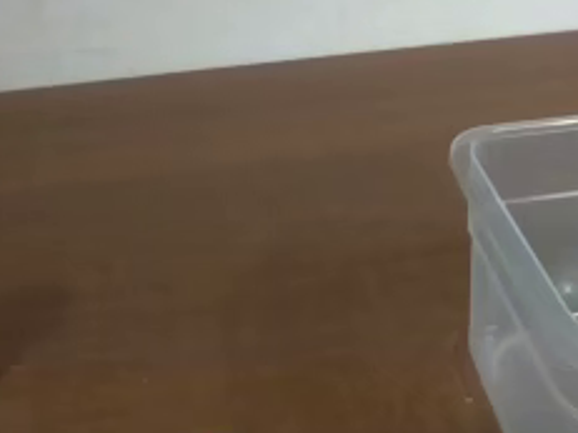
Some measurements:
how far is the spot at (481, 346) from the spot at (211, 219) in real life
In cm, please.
17.6 centimetres
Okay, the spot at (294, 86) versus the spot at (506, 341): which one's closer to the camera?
the spot at (506, 341)
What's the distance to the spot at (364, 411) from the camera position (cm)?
32.8 centimetres
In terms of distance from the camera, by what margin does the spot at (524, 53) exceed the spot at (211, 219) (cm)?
16.7 centimetres
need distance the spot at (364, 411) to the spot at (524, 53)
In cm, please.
38.4 centimetres
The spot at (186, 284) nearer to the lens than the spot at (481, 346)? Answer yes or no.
no
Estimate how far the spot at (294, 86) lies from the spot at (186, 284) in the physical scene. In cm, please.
23.5 centimetres
